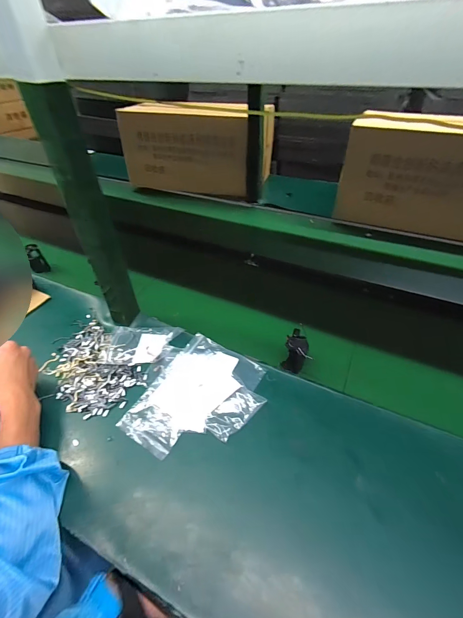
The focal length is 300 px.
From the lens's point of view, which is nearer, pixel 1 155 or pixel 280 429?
pixel 280 429

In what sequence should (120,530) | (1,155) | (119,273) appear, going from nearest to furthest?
(120,530) → (119,273) → (1,155)

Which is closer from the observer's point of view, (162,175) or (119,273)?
(119,273)

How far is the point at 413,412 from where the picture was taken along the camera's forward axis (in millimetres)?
471

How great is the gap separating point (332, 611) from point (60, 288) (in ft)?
2.499

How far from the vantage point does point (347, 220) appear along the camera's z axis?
0.934 meters

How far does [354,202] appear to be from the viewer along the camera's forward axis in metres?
0.905

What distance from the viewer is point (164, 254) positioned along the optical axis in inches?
31.25

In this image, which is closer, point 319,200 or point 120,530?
point 120,530

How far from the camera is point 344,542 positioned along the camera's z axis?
0.356m

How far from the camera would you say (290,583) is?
330mm

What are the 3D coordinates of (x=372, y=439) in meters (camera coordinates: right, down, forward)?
(0.203, 0.187, 0.427)

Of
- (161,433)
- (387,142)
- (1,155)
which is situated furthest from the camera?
(1,155)

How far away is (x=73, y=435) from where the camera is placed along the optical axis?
460 mm

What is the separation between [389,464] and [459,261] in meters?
0.747

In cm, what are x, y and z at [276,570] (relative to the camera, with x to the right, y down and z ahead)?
(5.1, 29.8, 33.9)

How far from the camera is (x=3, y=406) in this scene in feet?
1.354

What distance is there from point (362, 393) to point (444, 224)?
662mm

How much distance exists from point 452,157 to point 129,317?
2.962ft

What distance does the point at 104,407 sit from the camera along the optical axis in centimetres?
48.6

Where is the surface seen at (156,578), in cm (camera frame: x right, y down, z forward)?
(-8.5, 30.5, 33.6)

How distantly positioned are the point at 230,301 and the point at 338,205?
468 millimetres

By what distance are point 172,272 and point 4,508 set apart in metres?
0.577
